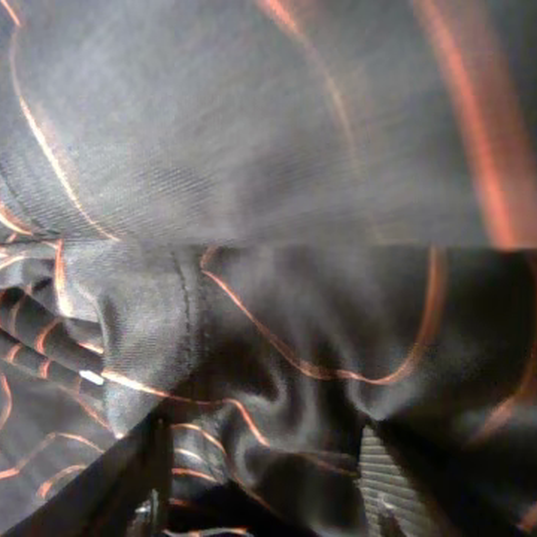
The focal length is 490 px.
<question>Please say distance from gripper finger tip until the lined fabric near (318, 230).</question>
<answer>4.5 cm away.</answer>
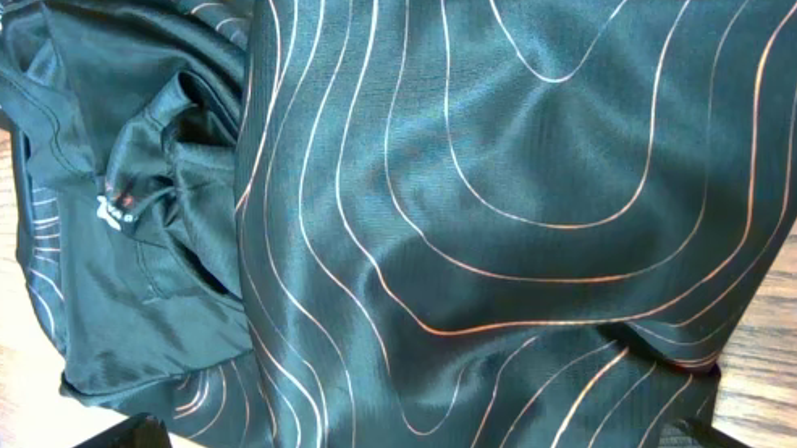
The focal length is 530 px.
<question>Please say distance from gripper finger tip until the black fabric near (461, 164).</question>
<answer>7.5 cm away.</answer>
